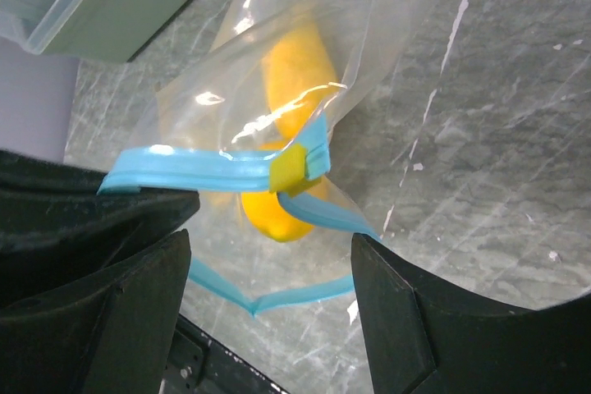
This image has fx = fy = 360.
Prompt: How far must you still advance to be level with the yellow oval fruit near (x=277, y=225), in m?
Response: 0.063 meters.

